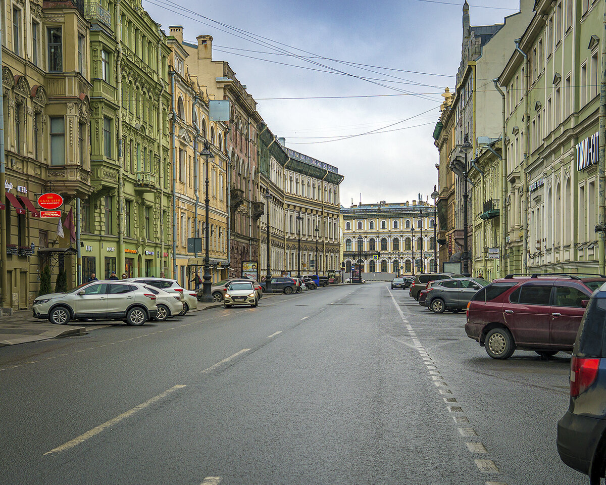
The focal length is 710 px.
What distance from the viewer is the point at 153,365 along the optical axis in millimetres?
12719

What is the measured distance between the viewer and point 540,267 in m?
34.4

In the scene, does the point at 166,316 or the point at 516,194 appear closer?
the point at 166,316

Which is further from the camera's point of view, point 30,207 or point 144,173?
point 144,173

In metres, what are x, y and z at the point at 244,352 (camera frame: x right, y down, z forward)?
(-1.20, 2.27, 14.68)

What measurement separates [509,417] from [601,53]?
68.9 ft

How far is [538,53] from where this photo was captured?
121ft

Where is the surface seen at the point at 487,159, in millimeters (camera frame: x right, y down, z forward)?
(13916, -6263, 53719)

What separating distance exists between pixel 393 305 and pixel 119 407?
3075 cm

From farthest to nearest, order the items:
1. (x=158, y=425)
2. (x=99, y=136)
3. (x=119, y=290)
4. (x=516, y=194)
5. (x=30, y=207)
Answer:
(x=516, y=194), (x=99, y=136), (x=30, y=207), (x=119, y=290), (x=158, y=425)

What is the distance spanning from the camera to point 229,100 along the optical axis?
67.6m

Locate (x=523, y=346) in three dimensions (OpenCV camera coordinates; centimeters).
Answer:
(426, 201, 1376)

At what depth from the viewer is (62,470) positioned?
5.90 meters

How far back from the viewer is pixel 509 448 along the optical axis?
672 centimetres

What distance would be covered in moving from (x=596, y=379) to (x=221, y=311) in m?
28.9

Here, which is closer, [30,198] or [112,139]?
[30,198]

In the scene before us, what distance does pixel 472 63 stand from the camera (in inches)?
2436

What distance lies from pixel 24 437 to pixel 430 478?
405 cm

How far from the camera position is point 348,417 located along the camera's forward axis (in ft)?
26.7

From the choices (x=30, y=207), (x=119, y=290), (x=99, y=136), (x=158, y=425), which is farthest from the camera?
(x=99, y=136)

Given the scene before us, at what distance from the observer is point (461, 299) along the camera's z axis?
102 feet

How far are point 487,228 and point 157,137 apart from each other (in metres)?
26.3

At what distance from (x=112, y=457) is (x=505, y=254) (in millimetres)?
42619
